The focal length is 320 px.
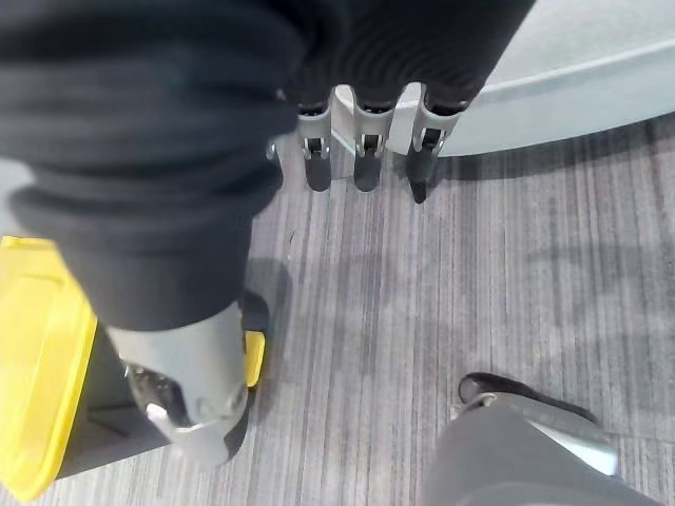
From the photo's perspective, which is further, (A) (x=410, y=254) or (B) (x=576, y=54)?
(A) (x=410, y=254)

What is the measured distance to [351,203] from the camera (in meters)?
0.76

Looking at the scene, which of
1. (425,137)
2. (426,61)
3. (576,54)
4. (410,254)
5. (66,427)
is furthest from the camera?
(410,254)

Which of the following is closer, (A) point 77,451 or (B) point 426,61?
(B) point 426,61

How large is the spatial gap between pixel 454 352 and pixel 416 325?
8.1 centimetres

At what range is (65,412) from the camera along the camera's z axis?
394 millimetres

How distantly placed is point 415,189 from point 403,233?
98mm

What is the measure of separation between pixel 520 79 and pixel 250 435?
2.597 feet

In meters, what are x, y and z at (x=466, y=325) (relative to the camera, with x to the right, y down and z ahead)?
(0.244, 0.105, 0.562)

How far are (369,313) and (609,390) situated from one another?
1.267 feet

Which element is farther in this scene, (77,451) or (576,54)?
(77,451)

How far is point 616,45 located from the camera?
24.2cm

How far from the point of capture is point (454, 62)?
0.206ft

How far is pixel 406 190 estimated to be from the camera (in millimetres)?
691

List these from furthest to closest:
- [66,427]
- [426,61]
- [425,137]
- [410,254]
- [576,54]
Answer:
[410,254] → [66,427] → [576,54] → [425,137] → [426,61]

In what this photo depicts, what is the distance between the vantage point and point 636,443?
1.375 ft

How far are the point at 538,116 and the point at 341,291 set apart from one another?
0.48m

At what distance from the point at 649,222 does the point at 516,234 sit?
17.6cm

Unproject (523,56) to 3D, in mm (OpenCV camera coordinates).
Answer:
(165, -177, 267)

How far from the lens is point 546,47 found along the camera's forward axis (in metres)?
0.26

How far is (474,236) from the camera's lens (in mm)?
595

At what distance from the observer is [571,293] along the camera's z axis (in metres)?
0.50

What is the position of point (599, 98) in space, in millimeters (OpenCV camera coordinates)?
(246, -151, 284)
